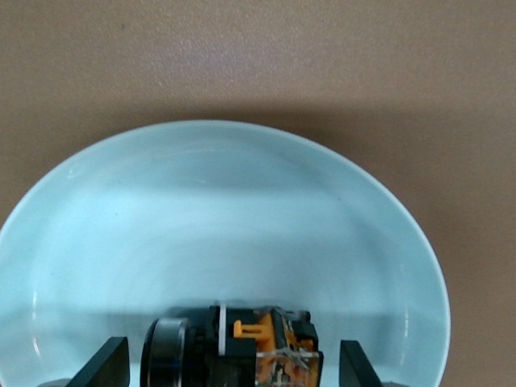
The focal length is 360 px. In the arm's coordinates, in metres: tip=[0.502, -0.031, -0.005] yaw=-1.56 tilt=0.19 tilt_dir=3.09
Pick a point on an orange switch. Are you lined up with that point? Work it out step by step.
Orange switch: pixel (240, 365)
Spot straight below the gripper: (237, 348)
Offset right in the image ≈ 0.003 m
Offset up in the image ≈ 0.015 m, ignoring height (the point only appears below the landing spot because of the viewpoint)
Image right, in the arm's axes = (cos(yaw), sin(yaw)) = (cos(-1.56), sin(-1.56)) = (0.011, -1.000)
Image up, in the arm's axes = (-sin(yaw), cos(yaw)) = (1.000, 0.011)
Move = offset right × image right + offset up × image up = 0.003 × (0.011, -1.000) + 0.015 × (1.000, 0.011) = (0.015, -0.003) m
New position = tip + move = (0.502, -0.031) + (0.015, -0.003) = (0.517, -0.034) m
Length of the move = √(0.015² + (-0.003)²) = 0.015 m
Lined up (within 0.02 m)? 0.015 < 0.02, so yes
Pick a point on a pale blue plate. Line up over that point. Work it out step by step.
Pale blue plate: pixel (212, 225)
Spot straight below the gripper: (237, 348)
Offset right in the image ≈ -0.008 m
Offset up in the image ≈ 0.058 m
Image right, in the arm's axes = (cos(yaw), sin(yaw)) = (cos(-1.56), sin(-1.56)) = (0.011, -1.000)
Image up, in the arm's axes = (-sin(yaw), cos(yaw)) = (1.000, 0.011)
Move = offset right × image right + offset up × image up = -0.008 × (0.011, -1.000) + 0.058 × (1.000, 0.011) = (0.058, 0.009) m
New position = tip + move = (0.502, -0.031) + (0.058, 0.009) = (0.560, -0.022) m
Length of the move = √(0.058² + 0.009²) = 0.059 m
Lined up before moving (within 0.02 m)? 0.059 ≥ 0.02, so no
